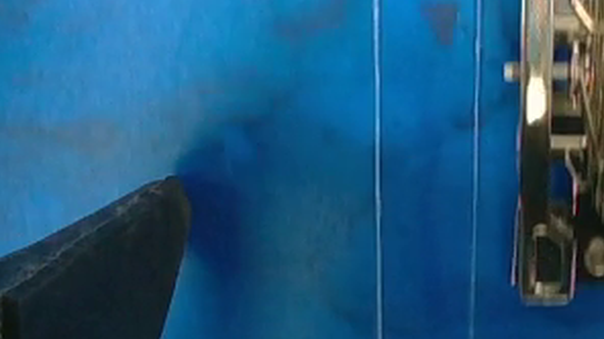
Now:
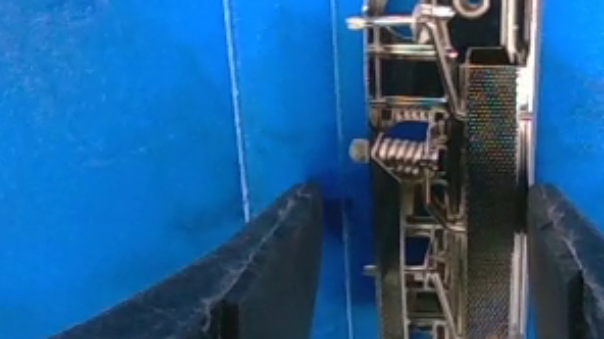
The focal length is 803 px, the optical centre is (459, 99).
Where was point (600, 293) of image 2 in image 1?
on the gripper
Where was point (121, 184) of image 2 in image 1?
out of view
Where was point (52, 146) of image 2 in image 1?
out of view
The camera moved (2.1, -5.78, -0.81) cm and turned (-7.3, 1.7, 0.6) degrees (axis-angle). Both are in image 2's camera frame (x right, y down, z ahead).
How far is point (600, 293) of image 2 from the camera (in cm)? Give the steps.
In image 1: it moves with the camera, so can't triangulate
Depth ≈ 9.1 cm
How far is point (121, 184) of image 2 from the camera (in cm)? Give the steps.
In image 1: out of view, so can't triangulate
Depth ≈ 15.1 cm
